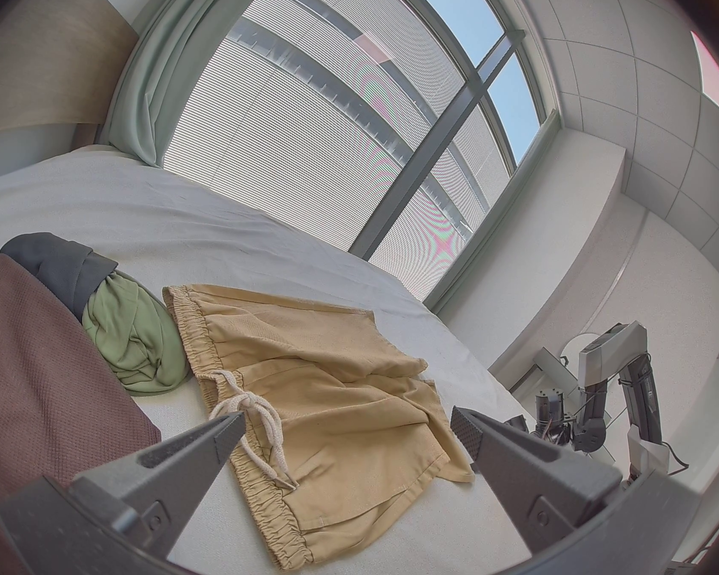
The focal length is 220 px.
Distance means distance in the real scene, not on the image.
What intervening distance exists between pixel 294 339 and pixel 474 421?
0.952ft

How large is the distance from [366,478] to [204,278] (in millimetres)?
369

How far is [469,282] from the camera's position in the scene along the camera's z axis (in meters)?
2.13

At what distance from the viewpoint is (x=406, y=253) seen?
1.79m

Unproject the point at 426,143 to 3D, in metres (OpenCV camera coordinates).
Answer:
(0.477, -1.007, 1.366)

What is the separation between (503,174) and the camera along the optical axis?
1.88m

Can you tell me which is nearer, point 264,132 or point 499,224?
point 264,132

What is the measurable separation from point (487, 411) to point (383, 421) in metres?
0.50

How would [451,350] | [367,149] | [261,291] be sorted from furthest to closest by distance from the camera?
1. [367,149]
2. [451,350]
3. [261,291]

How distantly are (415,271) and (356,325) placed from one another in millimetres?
1549

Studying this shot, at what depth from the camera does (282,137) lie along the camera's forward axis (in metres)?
0.96

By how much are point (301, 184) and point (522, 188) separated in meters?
2.14

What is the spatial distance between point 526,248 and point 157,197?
2.52 meters

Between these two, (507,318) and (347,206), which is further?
(507,318)

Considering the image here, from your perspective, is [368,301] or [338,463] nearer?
[338,463]

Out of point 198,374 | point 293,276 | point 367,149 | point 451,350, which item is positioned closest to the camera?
point 198,374

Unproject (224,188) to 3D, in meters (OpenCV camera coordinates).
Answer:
(-0.668, -0.513, 0.945)

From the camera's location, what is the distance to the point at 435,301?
7.199 ft

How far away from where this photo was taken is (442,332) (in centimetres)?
109.7

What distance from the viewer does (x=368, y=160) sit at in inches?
51.10

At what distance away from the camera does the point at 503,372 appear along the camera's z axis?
217.5 cm

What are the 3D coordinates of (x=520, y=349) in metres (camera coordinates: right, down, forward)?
(1.835, 0.665, 2.130)

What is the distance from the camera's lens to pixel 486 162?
5.559 feet
